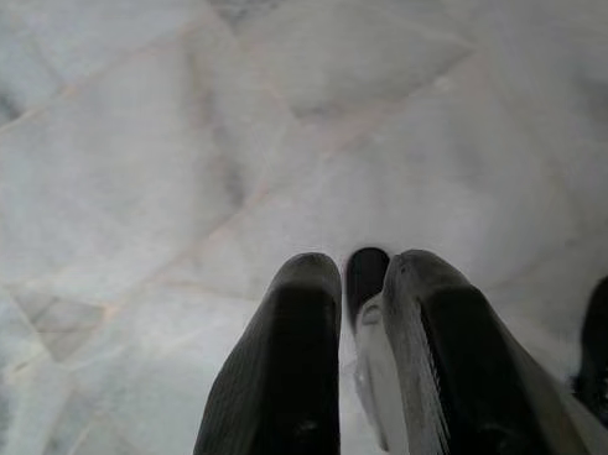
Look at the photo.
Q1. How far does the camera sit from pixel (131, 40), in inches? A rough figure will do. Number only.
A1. 28

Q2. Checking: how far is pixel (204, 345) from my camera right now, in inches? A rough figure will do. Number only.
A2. 27

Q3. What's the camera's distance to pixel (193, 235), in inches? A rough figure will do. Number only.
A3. 27

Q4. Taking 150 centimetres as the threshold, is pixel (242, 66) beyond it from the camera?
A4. No

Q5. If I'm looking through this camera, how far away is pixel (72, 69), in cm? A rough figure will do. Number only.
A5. 71

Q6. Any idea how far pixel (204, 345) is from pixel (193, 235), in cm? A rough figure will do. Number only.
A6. 15

